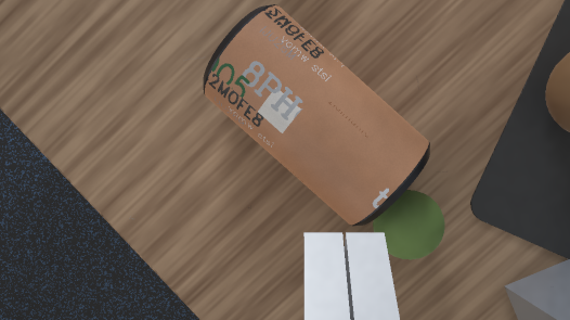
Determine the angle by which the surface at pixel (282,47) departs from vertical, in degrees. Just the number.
67
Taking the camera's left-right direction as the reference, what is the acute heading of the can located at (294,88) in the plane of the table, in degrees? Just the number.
42
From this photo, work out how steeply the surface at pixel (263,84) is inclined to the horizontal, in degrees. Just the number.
13
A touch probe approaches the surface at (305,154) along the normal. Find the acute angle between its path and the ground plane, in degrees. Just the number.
52
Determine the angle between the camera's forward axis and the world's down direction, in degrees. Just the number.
3
